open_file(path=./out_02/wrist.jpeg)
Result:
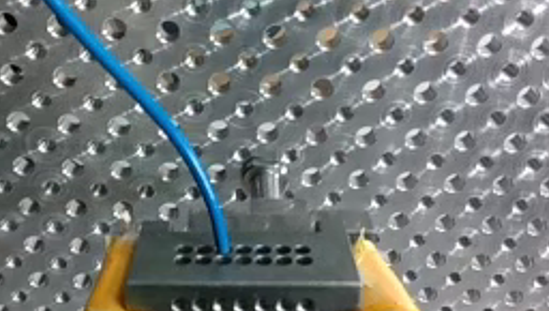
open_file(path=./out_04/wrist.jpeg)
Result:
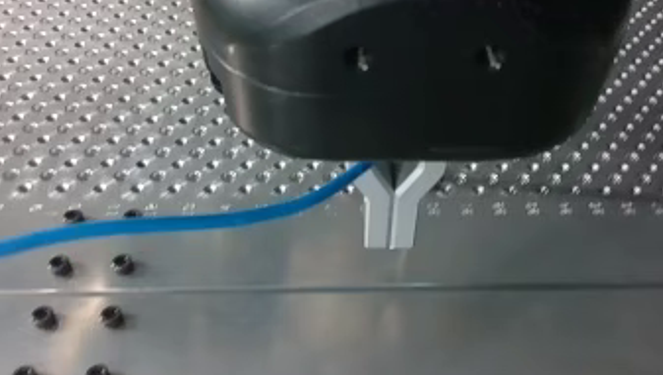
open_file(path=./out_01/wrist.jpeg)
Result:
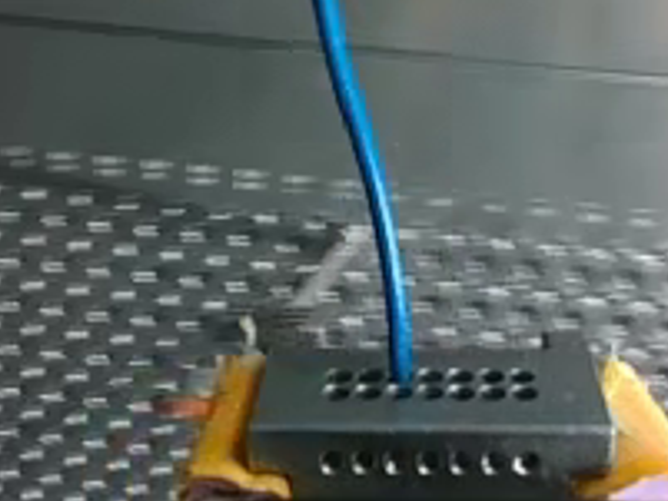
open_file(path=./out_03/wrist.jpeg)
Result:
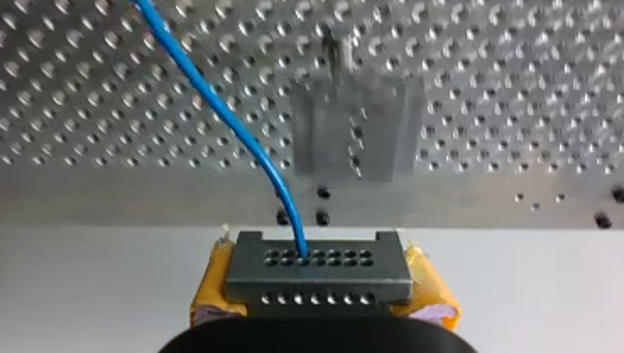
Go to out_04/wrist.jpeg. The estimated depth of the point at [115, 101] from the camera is 15.5 inches.
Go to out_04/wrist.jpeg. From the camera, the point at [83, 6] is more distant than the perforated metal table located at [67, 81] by 2.4 inches.
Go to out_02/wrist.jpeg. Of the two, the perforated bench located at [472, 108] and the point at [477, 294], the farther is the point at [477, 294].
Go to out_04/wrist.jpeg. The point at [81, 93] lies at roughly 15.6 inches from the camera.
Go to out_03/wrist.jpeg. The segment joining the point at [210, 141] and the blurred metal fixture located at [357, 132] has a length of 3.7 inches.
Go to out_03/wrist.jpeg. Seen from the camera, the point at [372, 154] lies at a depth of 13.3 inches.
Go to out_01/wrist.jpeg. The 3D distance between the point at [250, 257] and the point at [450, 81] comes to 4.4 inches.
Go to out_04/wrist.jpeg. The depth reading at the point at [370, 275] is 12.2 inches.
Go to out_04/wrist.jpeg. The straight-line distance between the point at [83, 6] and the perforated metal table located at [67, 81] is 3.6 inches.
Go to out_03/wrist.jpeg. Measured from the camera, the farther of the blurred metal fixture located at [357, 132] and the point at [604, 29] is the blurred metal fixture located at [357, 132].
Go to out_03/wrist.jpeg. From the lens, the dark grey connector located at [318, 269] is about 4.8 inches away.
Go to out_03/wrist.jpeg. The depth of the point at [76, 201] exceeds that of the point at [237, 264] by 9.6 inches.
